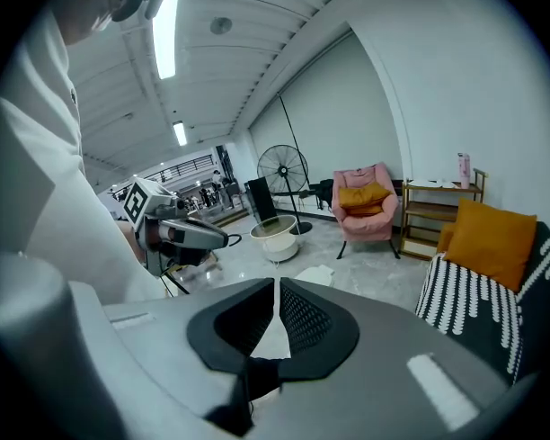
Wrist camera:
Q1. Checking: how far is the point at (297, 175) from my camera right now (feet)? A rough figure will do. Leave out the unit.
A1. 7

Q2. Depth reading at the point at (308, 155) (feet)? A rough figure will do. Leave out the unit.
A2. 7

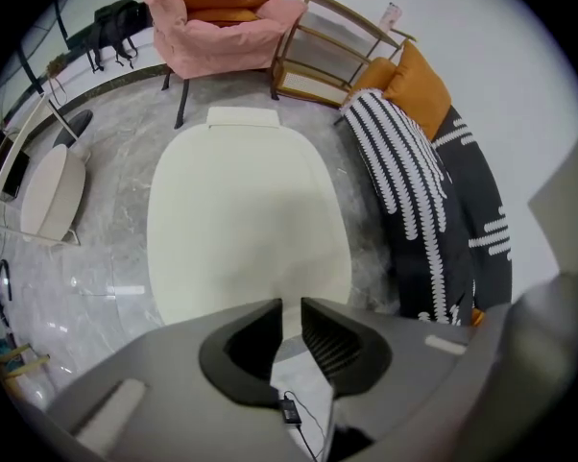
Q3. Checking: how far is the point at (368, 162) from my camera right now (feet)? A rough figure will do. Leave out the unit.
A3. 2

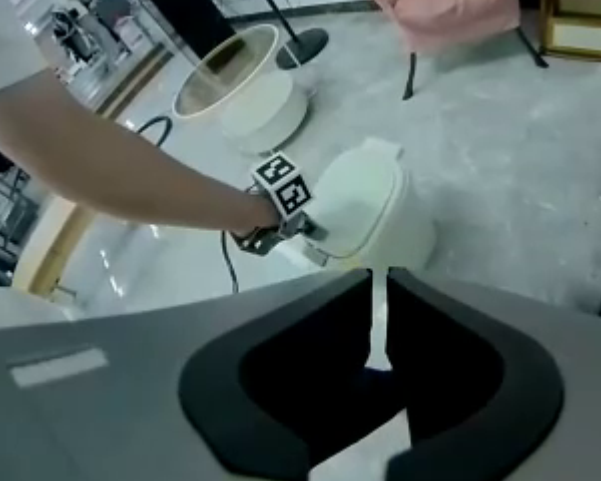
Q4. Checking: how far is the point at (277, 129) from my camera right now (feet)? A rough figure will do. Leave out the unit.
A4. 4

